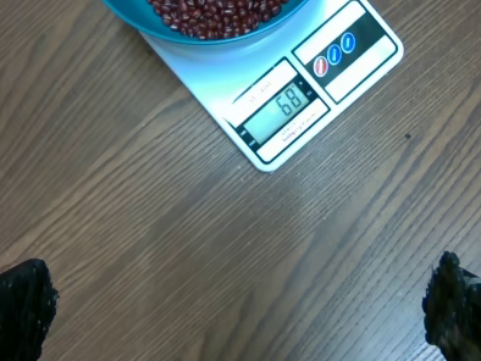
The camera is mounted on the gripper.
- the blue button near column 336, row 50 sideways distance from gripper: Right: 71 millimetres
- tool tip to the blue button near column 336, row 50 along axis: 243 millimetres
- claw tip to the display near column 281, row 105 distance: 228 millimetres
